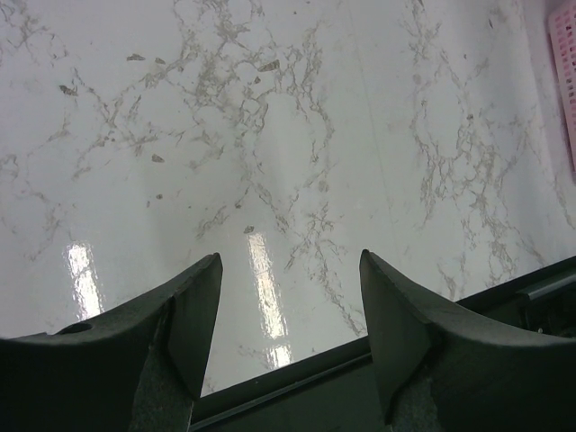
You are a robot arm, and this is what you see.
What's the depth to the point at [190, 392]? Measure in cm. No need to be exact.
10
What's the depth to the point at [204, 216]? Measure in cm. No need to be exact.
32
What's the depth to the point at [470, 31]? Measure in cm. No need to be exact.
48
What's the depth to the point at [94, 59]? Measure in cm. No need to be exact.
30
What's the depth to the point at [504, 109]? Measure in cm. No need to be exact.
49
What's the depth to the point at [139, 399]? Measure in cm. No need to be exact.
7
